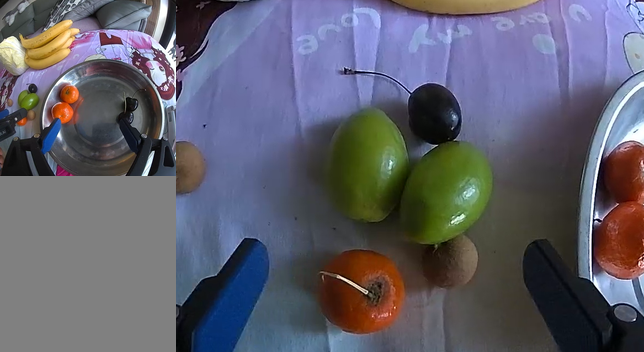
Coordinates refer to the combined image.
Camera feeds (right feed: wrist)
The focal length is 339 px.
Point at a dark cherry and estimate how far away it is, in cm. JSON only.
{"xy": [434, 113], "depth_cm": 15.9}
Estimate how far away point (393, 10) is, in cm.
20.6
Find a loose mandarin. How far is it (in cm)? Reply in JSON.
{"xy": [362, 291], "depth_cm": 12.0}
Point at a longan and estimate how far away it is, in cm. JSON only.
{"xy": [450, 260], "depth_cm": 13.9}
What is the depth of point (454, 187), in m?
0.133
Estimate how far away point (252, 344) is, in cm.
13.4
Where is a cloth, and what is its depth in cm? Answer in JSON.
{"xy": [295, 35], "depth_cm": 19.3}
